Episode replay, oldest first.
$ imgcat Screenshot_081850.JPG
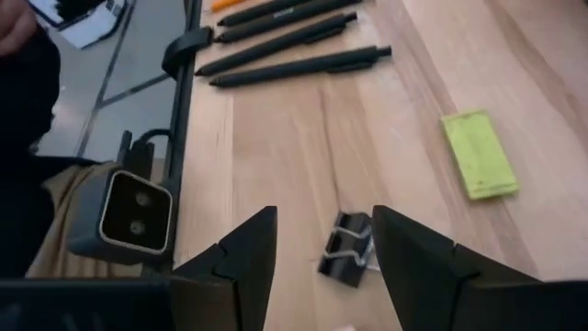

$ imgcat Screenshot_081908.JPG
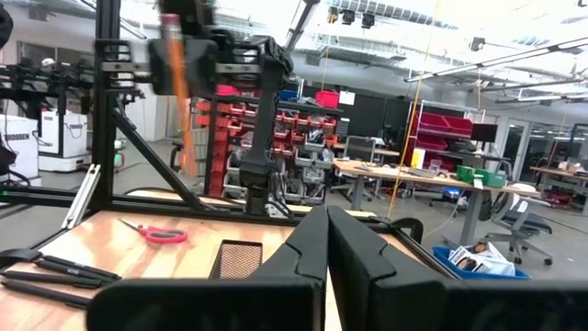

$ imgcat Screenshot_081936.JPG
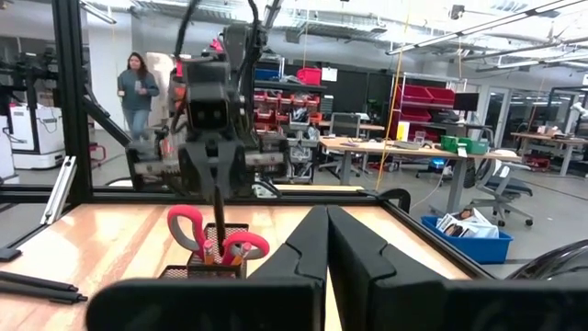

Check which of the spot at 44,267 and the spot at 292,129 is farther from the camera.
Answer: the spot at 292,129
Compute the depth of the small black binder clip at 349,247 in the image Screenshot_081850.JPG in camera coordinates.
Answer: 0.136 meters
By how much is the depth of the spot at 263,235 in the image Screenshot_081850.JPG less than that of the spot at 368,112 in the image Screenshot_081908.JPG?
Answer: 4.460 meters
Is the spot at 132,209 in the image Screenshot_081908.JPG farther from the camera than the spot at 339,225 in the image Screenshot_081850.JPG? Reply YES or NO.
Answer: YES
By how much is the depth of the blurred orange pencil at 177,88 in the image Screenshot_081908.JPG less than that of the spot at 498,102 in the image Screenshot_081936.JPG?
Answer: 4.581 meters
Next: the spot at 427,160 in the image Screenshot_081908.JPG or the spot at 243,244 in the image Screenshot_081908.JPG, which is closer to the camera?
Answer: the spot at 243,244 in the image Screenshot_081908.JPG
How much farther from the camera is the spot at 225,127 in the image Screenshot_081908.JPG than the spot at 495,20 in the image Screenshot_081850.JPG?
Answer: 2.269 meters
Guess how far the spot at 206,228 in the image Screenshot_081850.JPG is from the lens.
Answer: 0.184 meters
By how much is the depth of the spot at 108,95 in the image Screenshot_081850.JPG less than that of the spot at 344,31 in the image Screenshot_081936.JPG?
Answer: 2.839 meters
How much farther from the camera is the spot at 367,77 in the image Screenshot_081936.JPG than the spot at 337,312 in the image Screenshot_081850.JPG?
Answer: 4.355 meters
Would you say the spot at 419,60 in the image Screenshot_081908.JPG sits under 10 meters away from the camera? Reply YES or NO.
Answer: YES
